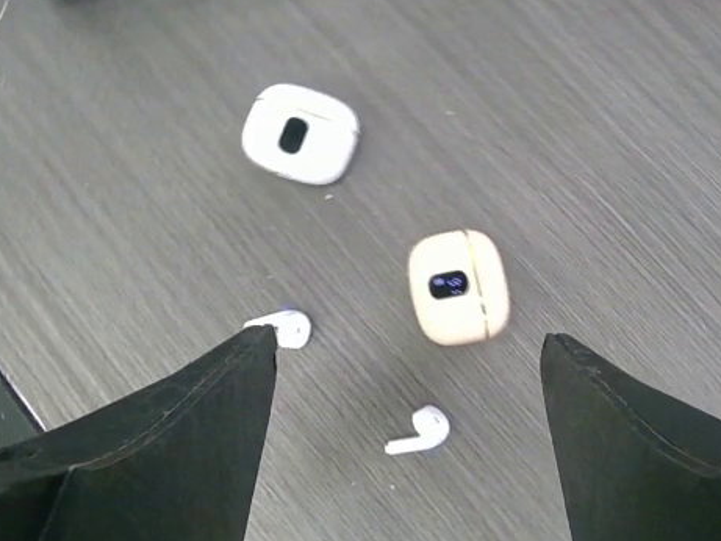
So how far away from us is the white charging case at (301, 133) in this picture? (in m)

0.293 meters

Work out how far the white charging case at (301, 133) is from the spot at pixel (537, 113). (in m)

0.125 meters

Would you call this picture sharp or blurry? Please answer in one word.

Blurry

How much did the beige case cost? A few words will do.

Can't tell from a photo

Give me the range from the camera to the beige charging case at (459, 286). (in m)

0.276 meters

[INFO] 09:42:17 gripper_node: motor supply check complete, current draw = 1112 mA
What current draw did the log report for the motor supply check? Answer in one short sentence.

The log reported a current draw of 1112 mA.

Tell me the distance between the camera and the spot at pixel (13, 382). (in m)

0.299 meters

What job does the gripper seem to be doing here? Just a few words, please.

Picking up or sorting earbuds

